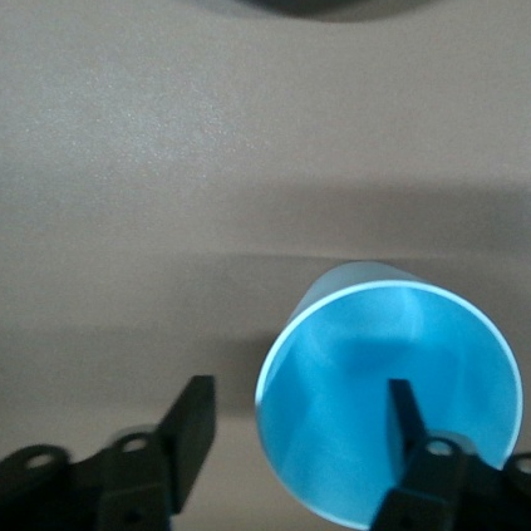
How far is the fingertip position from the blue cup? 7 centimetres away.
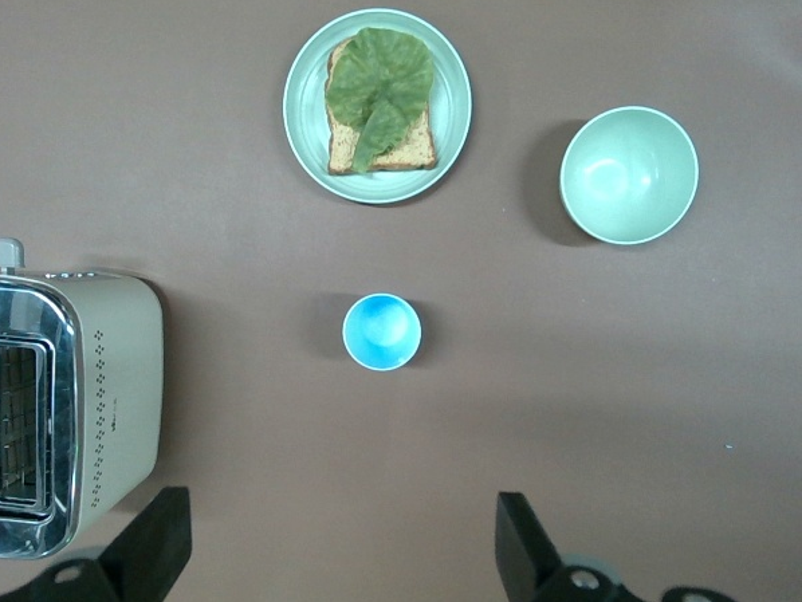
How far is the fingertip position from the blue cup at pixel <380, 325>? 43 centimetres away.
